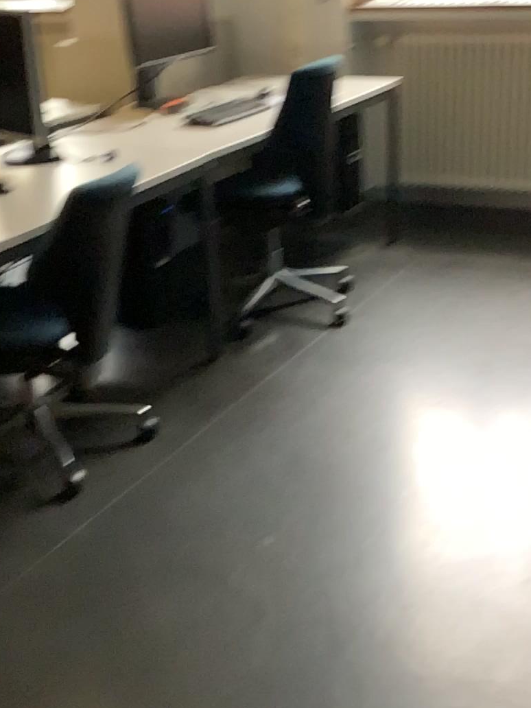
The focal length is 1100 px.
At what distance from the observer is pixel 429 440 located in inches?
126

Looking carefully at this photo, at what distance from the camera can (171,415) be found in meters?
3.43

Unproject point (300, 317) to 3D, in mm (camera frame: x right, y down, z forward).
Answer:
(131, -137, 4135)

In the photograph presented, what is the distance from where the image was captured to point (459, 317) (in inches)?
160

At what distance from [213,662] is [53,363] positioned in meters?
1.13

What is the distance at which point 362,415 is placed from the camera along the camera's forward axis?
3368mm

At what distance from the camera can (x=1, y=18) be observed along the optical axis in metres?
3.51

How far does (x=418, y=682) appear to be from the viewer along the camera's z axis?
221 centimetres

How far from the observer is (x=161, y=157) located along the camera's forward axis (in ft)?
11.1

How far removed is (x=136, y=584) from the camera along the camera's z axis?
2581mm

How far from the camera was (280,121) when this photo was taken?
4.05 metres

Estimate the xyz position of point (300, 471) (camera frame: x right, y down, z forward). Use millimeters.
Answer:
(98, 330, 3065)

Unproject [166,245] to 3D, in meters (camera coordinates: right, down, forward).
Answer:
(-0.34, -0.38, 3.84)
